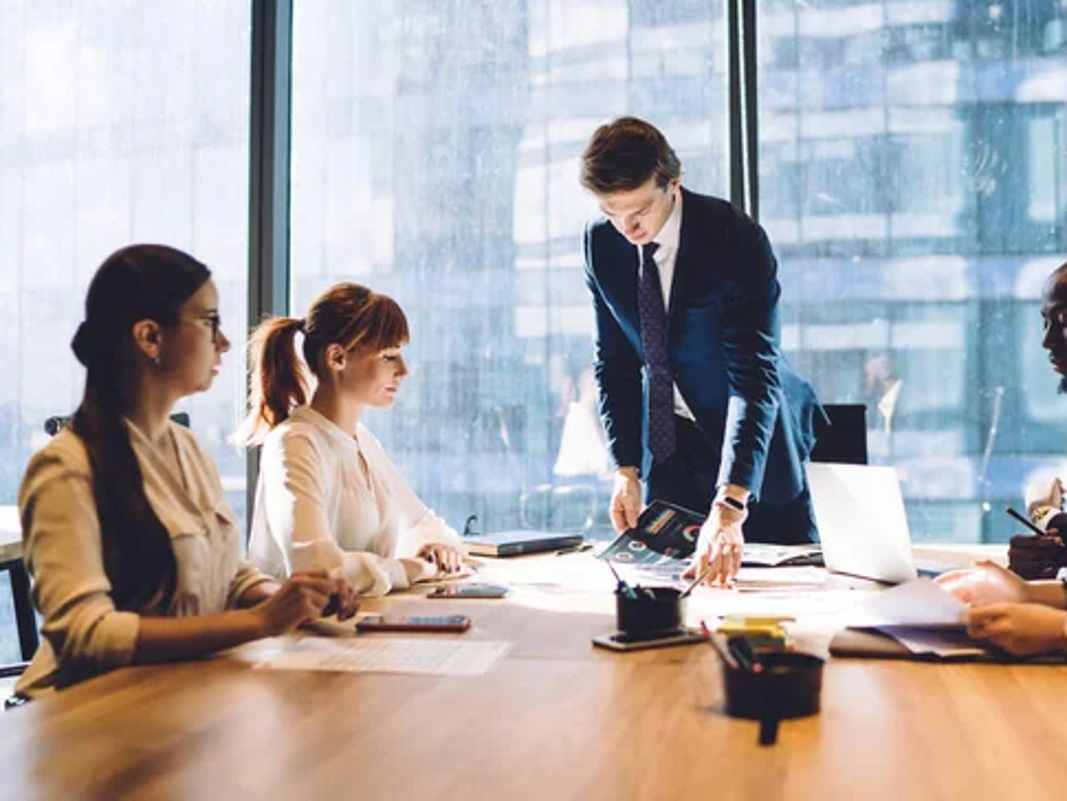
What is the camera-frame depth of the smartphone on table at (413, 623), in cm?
176.8
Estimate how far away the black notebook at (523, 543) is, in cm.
264.5
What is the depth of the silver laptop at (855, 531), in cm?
212.7
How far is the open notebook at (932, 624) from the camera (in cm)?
162.9
